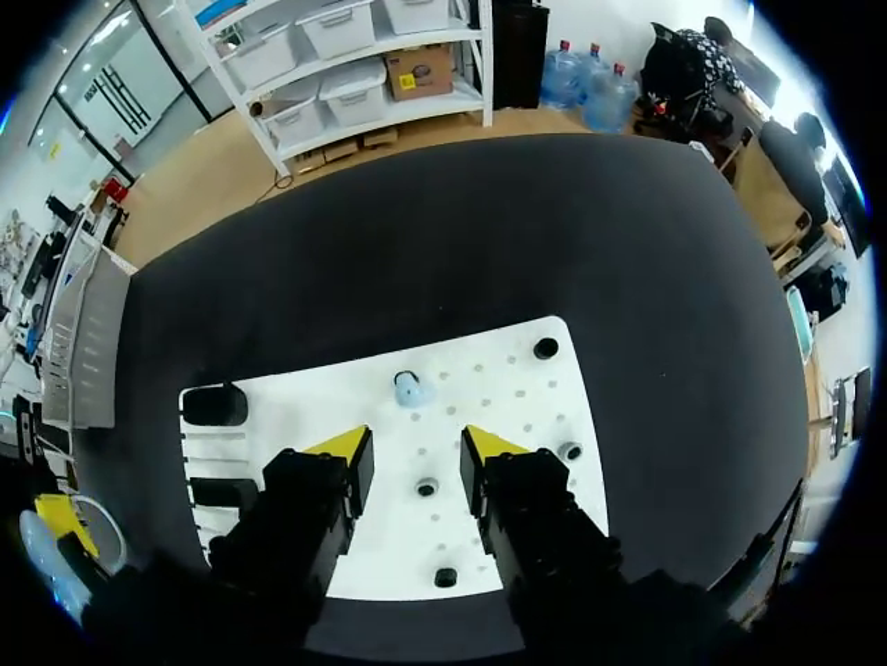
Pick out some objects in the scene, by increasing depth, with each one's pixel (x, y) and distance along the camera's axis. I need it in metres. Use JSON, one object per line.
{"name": "white perforated board", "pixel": [416, 537], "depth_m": 0.133}
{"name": "light blue round object", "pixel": [410, 391], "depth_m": 0.137}
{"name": "white plastic storage bin", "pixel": [354, 93], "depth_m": 0.983}
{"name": "white plastic storage bin", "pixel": [300, 121], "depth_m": 1.068}
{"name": "white storage shelf", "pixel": [463, 97], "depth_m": 1.184}
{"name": "brown cardboard box", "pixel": [384, 136], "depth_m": 1.284}
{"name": "brown cardboard box", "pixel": [345, 147], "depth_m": 1.298}

